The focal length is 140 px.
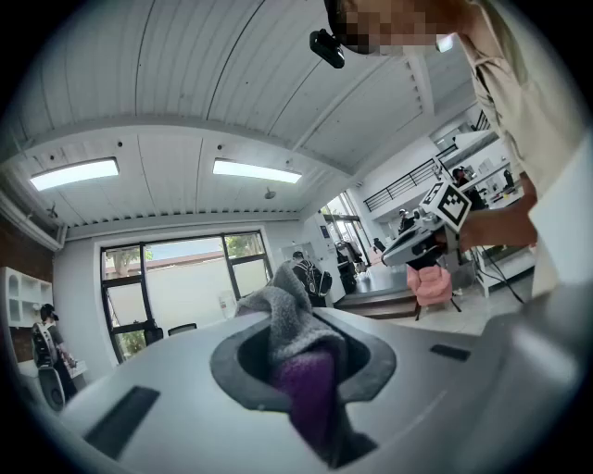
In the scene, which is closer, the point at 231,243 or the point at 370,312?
the point at 370,312

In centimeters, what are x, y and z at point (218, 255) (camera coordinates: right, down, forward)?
(-177.8, 35.5, 284.7)

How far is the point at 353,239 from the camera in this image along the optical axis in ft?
20.532

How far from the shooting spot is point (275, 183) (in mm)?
2540

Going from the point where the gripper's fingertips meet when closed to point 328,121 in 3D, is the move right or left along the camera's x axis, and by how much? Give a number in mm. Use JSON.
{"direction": "right", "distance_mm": 401}

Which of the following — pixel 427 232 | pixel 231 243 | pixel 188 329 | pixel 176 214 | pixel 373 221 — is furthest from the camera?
pixel 373 221

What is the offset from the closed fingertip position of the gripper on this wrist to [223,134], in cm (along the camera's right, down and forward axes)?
(-76.0, -111.3, 100.8)

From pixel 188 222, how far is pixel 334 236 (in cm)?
476.5

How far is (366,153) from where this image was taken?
7.764 ft

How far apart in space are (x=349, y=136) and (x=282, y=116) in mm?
1180

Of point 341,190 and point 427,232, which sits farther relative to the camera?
point 341,190

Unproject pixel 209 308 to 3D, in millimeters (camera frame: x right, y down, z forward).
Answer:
(-1752, 1386, 2332)

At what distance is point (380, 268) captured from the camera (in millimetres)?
4801

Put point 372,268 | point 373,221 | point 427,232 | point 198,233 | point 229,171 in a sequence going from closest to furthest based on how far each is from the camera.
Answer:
point 427,232, point 229,171, point 198,233, point 372,268, point 373,221

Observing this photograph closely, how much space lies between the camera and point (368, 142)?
207.1 cm

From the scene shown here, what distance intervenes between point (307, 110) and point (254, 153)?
34.84 inches

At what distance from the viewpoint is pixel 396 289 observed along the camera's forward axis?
2.392 meters

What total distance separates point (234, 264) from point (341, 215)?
201.63 inches

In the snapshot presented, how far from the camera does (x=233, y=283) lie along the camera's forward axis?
2744mm

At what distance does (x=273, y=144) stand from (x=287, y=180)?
0.568 metres

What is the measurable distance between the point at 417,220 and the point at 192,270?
330.1cm

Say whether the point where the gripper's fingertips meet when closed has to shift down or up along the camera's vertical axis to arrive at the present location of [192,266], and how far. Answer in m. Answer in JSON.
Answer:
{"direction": "down", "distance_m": 0.503}

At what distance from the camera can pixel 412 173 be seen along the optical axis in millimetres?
5728

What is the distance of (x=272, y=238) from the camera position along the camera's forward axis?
3.444 metres

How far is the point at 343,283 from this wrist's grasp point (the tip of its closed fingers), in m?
3.901

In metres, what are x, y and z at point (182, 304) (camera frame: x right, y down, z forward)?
(-2.175, 1.231, 2.052)

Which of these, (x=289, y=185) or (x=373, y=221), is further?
(x=373, y=221)
